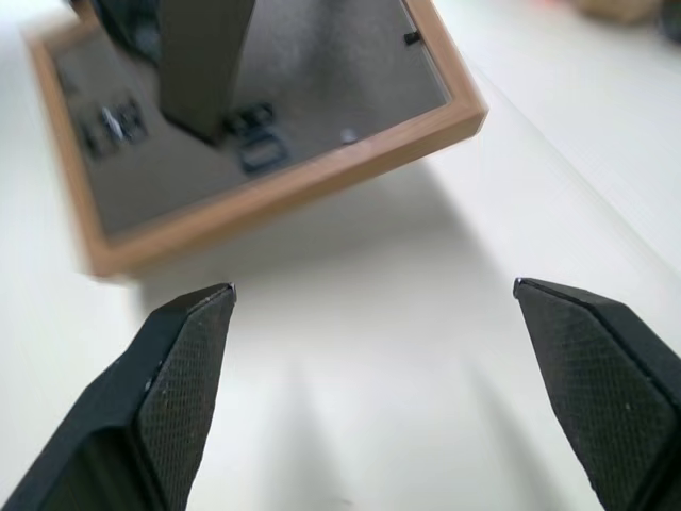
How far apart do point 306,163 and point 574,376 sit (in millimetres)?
134

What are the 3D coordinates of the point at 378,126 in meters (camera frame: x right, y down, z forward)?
(0.019, -0.055, 0.180)

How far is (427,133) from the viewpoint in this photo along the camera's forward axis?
17.6cm

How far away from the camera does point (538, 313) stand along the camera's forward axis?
9.5cm

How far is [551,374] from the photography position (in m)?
0.089

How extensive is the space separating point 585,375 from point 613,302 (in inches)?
0.62

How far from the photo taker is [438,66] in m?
0.181

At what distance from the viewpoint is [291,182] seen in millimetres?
181

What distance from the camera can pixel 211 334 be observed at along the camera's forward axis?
0.086 metres

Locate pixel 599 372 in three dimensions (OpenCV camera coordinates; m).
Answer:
(0.045, 0.020, 0.071)

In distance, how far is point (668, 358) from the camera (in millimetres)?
65

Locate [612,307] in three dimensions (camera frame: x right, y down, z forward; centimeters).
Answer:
(5.1, 1.0, 7.6)

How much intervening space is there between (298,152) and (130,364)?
0.135 m

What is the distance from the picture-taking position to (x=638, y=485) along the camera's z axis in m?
0.062

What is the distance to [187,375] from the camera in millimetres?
72

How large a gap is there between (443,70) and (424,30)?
0.022 m

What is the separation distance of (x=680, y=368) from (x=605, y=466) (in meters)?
0.021
